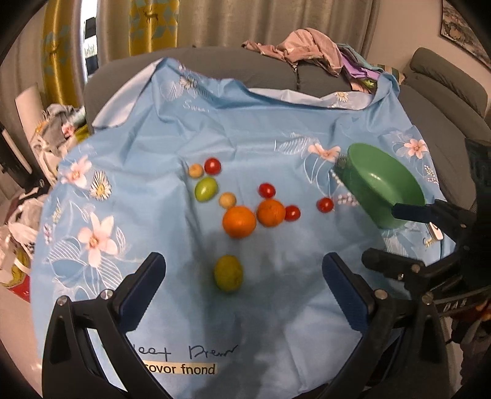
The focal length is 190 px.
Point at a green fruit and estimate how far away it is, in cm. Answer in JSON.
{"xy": [207, 187], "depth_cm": 28.8}
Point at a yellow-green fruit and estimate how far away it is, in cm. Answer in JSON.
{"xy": [227, 272], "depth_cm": 20.1}
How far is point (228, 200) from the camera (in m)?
0.29
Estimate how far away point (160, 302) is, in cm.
18.6
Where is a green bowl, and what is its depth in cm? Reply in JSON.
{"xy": [374, 176], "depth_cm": 39.3}
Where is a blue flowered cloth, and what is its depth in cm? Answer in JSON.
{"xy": [276, 338], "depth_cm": 16.3}
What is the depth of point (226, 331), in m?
0.15
